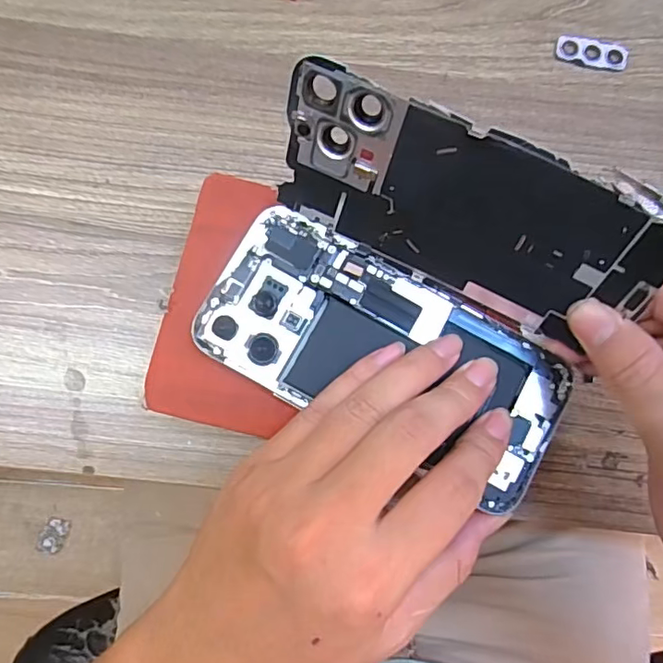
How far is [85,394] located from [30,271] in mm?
72

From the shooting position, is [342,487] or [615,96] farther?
[615,96]

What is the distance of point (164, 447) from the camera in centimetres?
28.5

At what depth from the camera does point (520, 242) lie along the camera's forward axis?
22.3 cm

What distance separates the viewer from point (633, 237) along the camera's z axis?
20.1 centimetres

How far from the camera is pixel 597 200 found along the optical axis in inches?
7.84

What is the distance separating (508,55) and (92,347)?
11.27 inches

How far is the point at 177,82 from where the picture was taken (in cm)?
31.7

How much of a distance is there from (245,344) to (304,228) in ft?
0.197

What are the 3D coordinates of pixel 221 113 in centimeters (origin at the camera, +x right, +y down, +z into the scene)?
(-6.2, -12.3, 31.6)

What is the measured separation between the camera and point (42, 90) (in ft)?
1.022

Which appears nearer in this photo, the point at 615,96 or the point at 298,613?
the point at 298,613

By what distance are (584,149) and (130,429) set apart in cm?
29.4

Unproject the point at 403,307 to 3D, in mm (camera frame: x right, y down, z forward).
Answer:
(33, -11, 257)

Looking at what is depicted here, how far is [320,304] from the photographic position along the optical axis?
0.254m

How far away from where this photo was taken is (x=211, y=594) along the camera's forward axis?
8.44 inches

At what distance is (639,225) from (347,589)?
0.161 metres

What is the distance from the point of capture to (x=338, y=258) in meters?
0.258

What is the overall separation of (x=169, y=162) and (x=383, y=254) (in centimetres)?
13.8

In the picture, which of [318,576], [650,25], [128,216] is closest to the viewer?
[318,576]

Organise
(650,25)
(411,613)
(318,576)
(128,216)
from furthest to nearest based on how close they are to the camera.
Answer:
(650,25) → (128,216) → (411,613) → (318,576)

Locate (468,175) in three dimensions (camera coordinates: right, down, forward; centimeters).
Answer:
(5.2, -5.9, 21.5)
